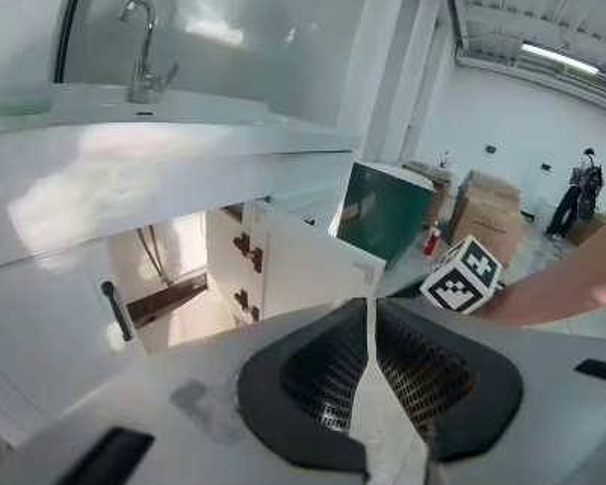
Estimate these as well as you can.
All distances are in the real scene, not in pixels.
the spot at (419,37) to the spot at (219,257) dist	2.701 m
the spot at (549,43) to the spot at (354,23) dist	3.034 m
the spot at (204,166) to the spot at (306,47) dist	1.089 m
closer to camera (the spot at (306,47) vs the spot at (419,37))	the spot at (306,47)
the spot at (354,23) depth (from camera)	1.044 m
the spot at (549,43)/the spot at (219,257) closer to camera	the spot at (219,257)
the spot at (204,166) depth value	0.325 m
